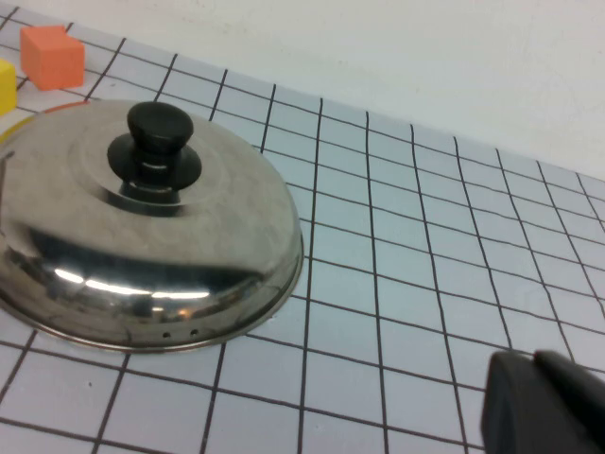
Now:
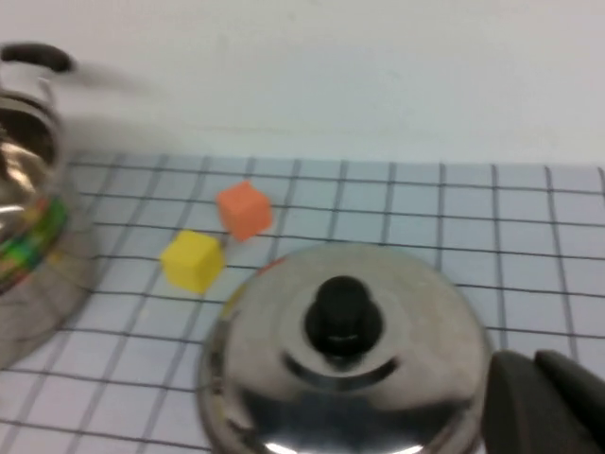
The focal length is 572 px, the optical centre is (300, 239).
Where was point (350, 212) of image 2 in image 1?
[176, 98]
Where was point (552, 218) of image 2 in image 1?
[365, 149]
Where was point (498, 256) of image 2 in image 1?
[315, 165]
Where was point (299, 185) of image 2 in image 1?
[121, 60]
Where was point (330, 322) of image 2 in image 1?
[144, 138]
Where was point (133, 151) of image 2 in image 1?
out of view
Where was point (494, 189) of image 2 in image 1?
[319, 116]
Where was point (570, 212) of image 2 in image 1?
[381, 148]
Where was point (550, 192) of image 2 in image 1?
[366, 130]
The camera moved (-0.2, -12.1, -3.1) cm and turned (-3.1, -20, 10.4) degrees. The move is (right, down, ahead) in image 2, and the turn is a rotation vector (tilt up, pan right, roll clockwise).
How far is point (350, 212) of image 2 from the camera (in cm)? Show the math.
Same point in image 1: (176, 98)
Lens distortion: small
With the camera's turn undone = (176, 98) rotated by (3.1, 20, -10.4) degrees = (351, 75)
Parallax in y = 75 − 212 = -137 px
Pixels from centre = 75 − 239 = -164 px
Depth = (focal length × move down − pixels from centre × move ahead) ÷ parallax = (572 × (-12.1) − (-164) × (-3.1)) ÷ (-137) = (-6921.2 − 508.4) ÷ (-137) = -7429.6 ÷ (-137) = 54.2 cm
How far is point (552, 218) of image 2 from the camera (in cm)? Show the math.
Same point in image 1: (365, 149)
Lens distortion: small
With the camera's turn undone = (365, 149) rotated by (3.1, 20, -10.4) degrees = (562, 75)
Parallax in y = 75 − 218 = -143 px
Pixels from centre = 75 − 239 = -164 px
Depth = (focal length × move down − pixels from centre × move ahead) ÷ parallax = (572 × (-12.1) − (-164) × (-3.1)) ÷ (-143) = (-6921.2 − 508.4) ÷ (-143) = -7429.6 ÷ (-143) = 52.0 cm
